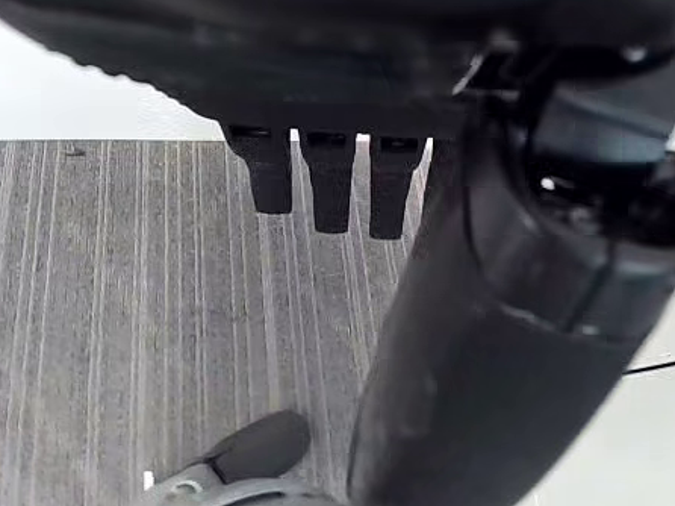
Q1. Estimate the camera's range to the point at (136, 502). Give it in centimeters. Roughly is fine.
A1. 55 cm

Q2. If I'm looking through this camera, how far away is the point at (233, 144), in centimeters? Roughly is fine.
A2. 12 cm

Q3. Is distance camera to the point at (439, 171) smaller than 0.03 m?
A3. Nope

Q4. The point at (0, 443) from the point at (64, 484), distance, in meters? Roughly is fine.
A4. 0.08 m

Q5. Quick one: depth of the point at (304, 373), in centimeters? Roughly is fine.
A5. 61 cm

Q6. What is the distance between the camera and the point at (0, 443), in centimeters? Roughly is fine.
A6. 56 cm

